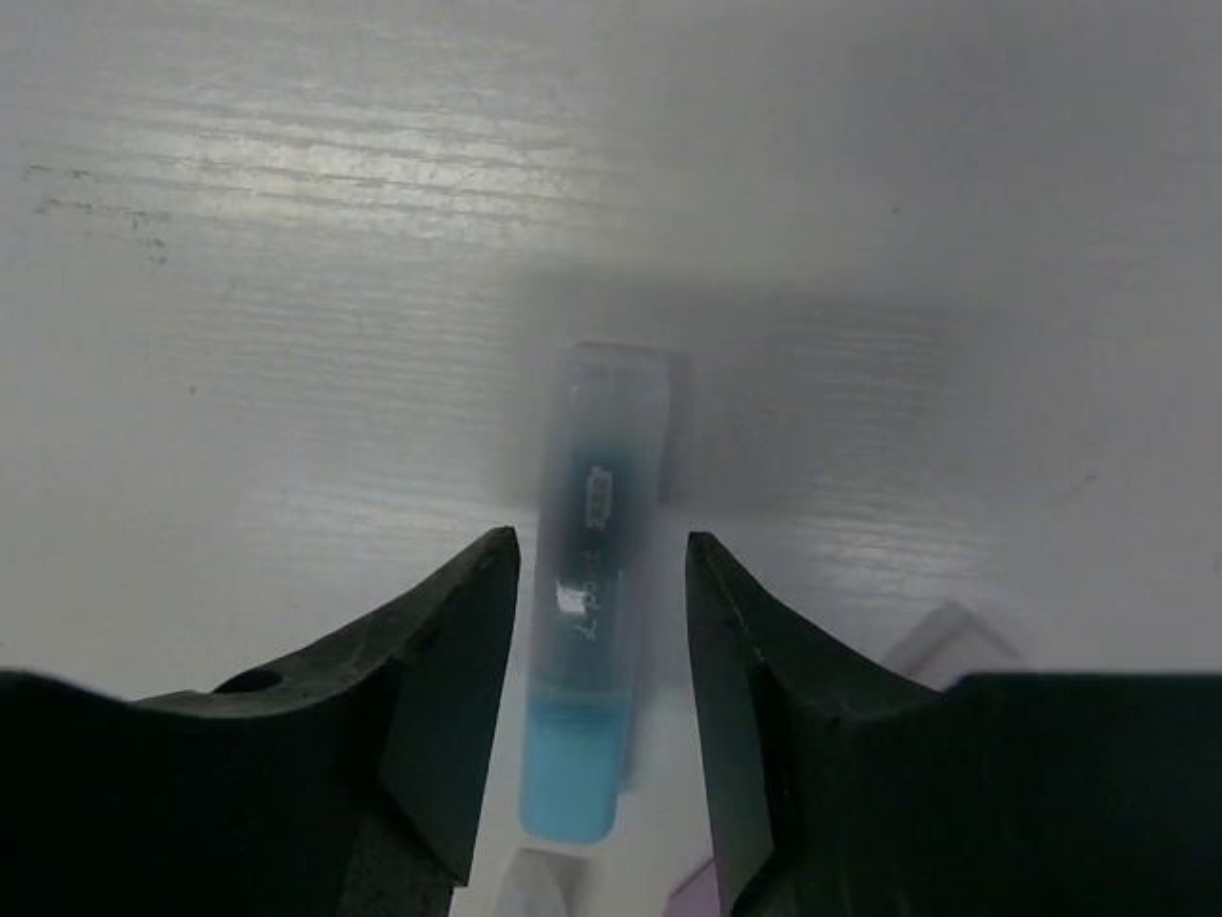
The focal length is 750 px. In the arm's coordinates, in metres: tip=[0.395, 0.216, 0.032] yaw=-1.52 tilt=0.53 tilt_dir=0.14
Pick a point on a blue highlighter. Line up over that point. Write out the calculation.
Blue highlighter: at (613, 392)
Going straight down, the gripper lands at: (601, 539)
Gap right in the image ~ 0.002 m
Gap up in the image ~ 0.028 m
Image right, in the arm's axes = (cos(yaw), sin(yaw)) = (cos(-1.52), sin(-1.52)) = (0.051, -0.999)
Image up, in the arm's axes = (-sin(yaw), cos(yaw)) = (0.999, 0.051)
Move = gap right * image right + gap up * image up = 0.002 * (0.051, -0.999) + 0.028 * (0.999, 0.051) = (0.028, -0.001) m
Goal = tip + move = (0.395, 0.216) + (0.028, -0.001) = (0.423, 0.215) m
Distance to move = sqrt(0.028**2 + (-0.001)**2) = 0.028 m
Lined up already (within 0.02 m)? 0.028 >= 0.02, so no
